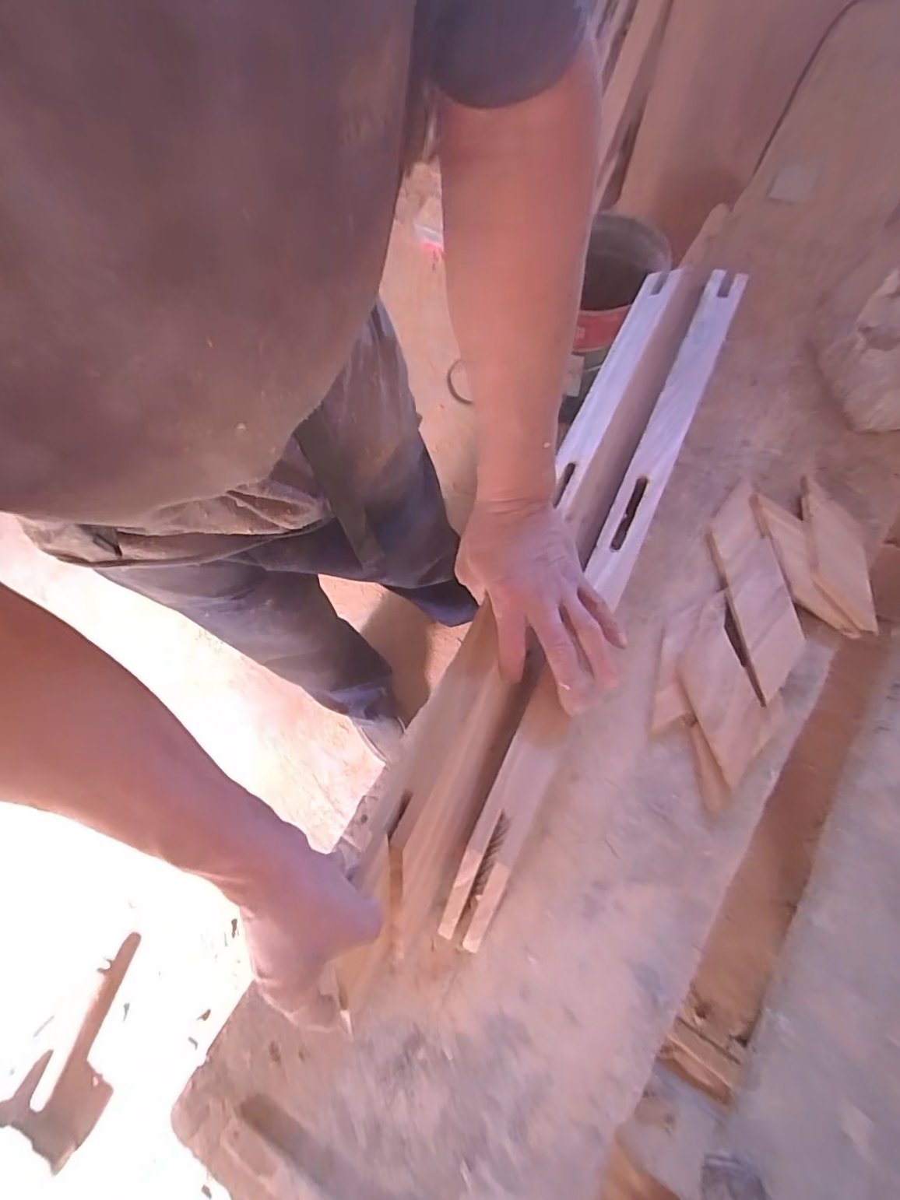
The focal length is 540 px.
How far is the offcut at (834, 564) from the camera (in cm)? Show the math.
Endpoints: (806, 477), (874, 633)
Actual span ≈ 16.8 cm
Span in the image = √((874 - 806)² + (633 - 477)²) = 170 px
Distance from the camera = focal length · actual span / span in the image = 540 · 16.8 / 170 = 53.4 cm
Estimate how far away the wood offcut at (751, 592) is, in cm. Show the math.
Endpoints: (725, 500), (785, 682)
Actual span ≈ 18.8 cm
Span in the image = √((785 - 725)² + (682 - 500)²) = 192 px
Distance from the camera = focal length · actual span / span in the image = 540 · 18.8 / 192 = 52.9 cm
